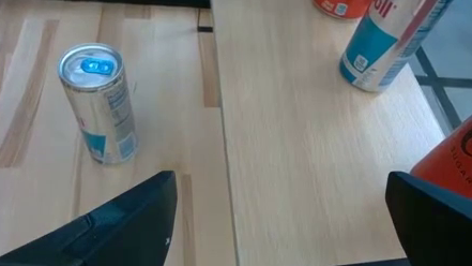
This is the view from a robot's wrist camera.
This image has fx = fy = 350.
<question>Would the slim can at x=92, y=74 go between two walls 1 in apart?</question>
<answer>No</answer>
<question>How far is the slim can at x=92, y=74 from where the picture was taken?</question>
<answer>11.5 in</answer>
